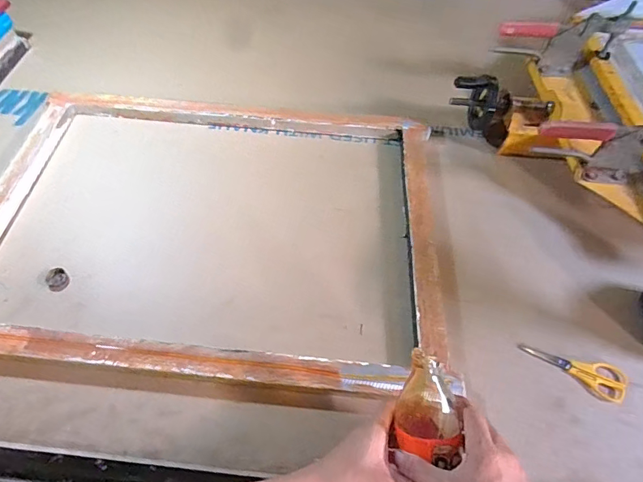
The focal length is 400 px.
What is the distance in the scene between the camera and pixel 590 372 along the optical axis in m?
0.574

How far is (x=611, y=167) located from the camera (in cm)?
70.7

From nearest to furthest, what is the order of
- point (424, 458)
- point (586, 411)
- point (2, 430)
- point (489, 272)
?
point (424, 458)
point (2, 430)
point (586, 411)
point (489, 272)

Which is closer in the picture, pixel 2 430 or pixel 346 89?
pixel 2 430

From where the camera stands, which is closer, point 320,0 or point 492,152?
point 492,152

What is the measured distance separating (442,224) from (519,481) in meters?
0.403

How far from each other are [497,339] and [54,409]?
605 millimetres

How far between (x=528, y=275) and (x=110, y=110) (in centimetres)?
80.9

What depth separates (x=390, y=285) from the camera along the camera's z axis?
0.632 metres

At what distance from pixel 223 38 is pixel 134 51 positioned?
25.0 cm

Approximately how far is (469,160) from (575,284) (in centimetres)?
28.4

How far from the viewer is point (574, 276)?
66.2cm

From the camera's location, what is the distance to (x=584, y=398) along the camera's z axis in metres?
0.560

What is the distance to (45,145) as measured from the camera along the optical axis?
0.706 meters

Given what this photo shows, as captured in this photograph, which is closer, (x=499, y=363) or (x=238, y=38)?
(x=499, y=363)

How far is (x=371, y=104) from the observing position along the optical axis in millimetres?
1301

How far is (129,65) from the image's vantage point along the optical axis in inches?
42.07

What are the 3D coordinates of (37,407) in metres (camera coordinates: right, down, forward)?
(-0.364, 0.213, 0.490)

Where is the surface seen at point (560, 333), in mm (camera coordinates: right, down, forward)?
(338, 132, 606)

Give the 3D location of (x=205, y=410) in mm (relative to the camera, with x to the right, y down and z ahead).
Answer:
(-149, 217, 508)

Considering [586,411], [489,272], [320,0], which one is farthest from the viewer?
[320,0]

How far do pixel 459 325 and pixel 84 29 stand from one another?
1067mm

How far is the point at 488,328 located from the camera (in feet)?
2.003
